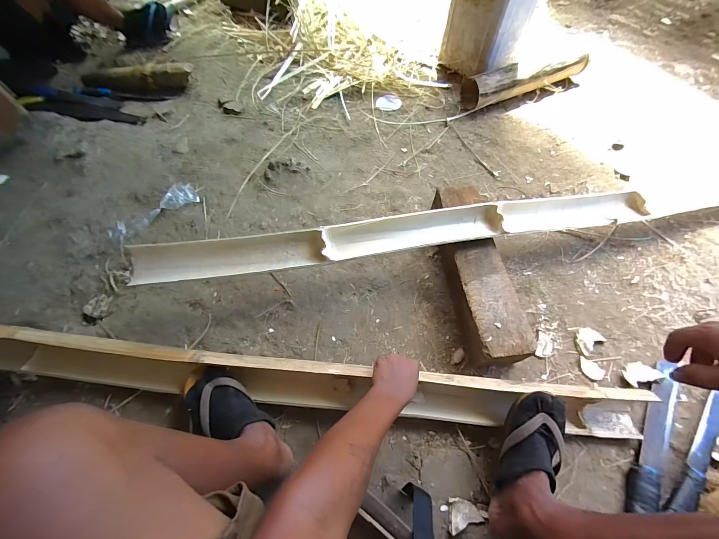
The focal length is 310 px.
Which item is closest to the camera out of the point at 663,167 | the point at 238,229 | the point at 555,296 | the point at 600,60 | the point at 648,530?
the point at 648,530

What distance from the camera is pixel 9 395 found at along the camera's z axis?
25.51 inches

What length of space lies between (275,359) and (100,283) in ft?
1.76

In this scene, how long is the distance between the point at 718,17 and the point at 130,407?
260.2 centimetres

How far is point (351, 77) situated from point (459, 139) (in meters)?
0.47

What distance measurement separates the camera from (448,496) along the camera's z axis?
1.832 ft

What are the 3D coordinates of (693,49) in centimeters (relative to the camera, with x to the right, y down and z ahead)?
(138.7, -91.4, 128.0)

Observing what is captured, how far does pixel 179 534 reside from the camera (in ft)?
0.71

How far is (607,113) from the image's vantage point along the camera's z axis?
42.23 inches

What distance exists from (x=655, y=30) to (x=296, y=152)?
172.9cm

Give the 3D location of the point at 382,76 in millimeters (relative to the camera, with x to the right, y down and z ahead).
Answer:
(87, -729, 1163)

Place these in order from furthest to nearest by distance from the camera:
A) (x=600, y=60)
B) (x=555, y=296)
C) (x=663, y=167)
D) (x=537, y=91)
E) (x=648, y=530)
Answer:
(x=600, y=60) > (x=537, y=91) > (x=663, y=167) > (x=555, y=296) > (x=648, y=530)

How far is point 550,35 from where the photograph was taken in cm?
129.8

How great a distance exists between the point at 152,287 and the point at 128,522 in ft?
2.24

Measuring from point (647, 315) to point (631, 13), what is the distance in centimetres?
162.4

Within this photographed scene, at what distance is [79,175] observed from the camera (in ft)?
2.97

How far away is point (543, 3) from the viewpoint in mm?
1479

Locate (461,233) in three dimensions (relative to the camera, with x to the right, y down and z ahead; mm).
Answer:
(238, -83, 718)

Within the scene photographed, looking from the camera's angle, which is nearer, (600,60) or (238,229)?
(238,229)

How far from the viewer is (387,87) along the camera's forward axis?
114.9cm

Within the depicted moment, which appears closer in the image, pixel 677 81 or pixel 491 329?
pixel 491 329

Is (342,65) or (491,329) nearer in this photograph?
(491,329)

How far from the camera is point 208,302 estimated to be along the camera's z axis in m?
0.74
